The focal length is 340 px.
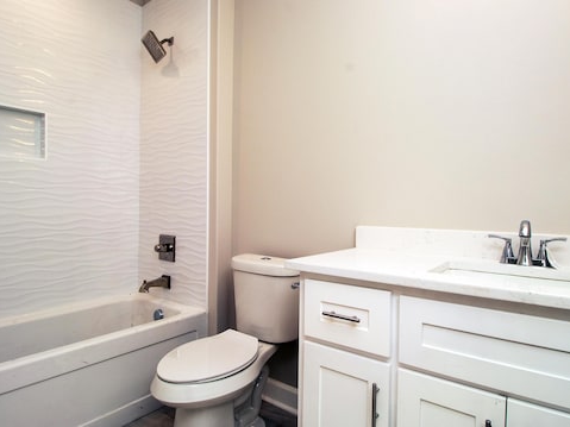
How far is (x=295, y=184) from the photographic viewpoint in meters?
1.73

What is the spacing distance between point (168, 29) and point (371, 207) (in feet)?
5.32

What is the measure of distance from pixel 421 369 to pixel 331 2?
1563 millimetres

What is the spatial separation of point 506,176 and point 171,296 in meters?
1.77

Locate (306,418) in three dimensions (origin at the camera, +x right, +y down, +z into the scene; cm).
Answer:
(7, 64, 107)

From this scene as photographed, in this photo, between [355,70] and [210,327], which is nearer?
[355,70]

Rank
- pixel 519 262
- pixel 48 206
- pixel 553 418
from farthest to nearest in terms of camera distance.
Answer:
1. pixel 48 206
2. pixel 519 262
3. pixel 553 418

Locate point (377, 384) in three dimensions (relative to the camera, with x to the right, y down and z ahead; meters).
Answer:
(0.25, 0.46, 0.93)

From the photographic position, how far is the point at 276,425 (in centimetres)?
162

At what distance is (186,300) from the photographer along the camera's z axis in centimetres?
195

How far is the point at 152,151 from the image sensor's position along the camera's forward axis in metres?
2.12

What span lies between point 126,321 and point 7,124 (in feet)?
4.04

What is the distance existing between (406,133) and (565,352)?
0.93 metres

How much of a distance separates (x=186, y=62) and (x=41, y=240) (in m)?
1.25

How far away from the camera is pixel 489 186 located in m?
1.24

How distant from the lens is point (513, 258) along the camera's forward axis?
1127 mm

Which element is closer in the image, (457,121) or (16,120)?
(457,121)

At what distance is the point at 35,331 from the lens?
5.58ft

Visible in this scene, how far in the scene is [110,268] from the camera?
2078mm

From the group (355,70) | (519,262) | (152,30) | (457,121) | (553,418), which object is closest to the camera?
(553,418)

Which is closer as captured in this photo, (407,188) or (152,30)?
(407,188)

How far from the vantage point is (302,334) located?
1.10 meters

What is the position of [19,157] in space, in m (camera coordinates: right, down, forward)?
(-1.35, -0.28, 1.73)
